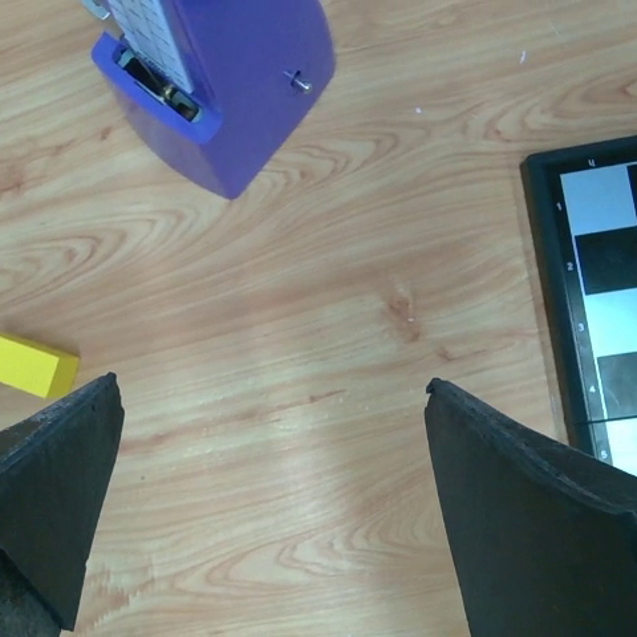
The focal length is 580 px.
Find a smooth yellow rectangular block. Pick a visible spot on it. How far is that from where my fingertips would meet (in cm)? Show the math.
Where the fingertips would meet: pixel (273, 391), depth ≈ 14.9 cm
Smooth yellow rectangular block: pixel (27, 365), depth ≈ 32.1 cm
Forward = object depth − fingertip depth = 32.1 − 14.9 = 17.2 cm
Right of the fingertips ≈ -14.0 cm
Down from the fingertips ≈ 0.6 cm
Distance = √(forward² + right² + down²) = √(17.2² + (-14.0)² + 0.6²) = 22.2 cm
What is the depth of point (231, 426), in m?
0.329
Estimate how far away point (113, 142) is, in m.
0.350
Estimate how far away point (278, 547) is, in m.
0.321
